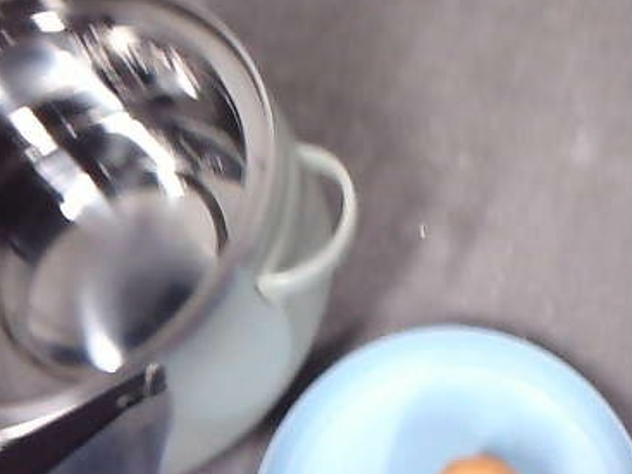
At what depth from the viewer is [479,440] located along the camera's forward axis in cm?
40.8

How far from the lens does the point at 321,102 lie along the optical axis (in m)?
0.54

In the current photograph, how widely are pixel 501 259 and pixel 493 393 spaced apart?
8.4 centimetres

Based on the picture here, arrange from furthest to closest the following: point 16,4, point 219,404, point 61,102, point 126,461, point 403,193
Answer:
1. point 403,193
2. point 61,102
3. point 16,4
4. point 219,404
5. point 126,461

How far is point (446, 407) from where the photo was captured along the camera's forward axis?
0.42m

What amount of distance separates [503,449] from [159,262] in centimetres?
22.7

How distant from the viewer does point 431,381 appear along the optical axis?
422 millimetres

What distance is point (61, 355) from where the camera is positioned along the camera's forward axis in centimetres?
46.1

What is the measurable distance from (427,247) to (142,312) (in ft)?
0.57

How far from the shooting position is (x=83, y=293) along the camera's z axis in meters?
0.48

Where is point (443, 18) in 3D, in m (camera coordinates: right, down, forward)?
(0.090, -0.156, 0.545)

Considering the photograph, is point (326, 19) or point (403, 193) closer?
point (403, 193)

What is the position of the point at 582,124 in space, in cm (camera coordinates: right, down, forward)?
(17.1, -7.2, 48.2)

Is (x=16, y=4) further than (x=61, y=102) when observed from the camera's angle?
No

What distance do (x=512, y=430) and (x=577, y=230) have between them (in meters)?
0.13

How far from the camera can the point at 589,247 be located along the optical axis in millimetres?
445

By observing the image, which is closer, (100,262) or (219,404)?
(219,404)

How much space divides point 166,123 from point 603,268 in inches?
10.45

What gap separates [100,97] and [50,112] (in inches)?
1.30

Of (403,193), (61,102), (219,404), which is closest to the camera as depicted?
(219,404)

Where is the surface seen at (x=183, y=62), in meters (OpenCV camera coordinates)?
(-0.067, -0.089, 0.411)

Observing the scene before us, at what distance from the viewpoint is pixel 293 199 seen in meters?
0.37

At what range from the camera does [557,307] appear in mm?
434
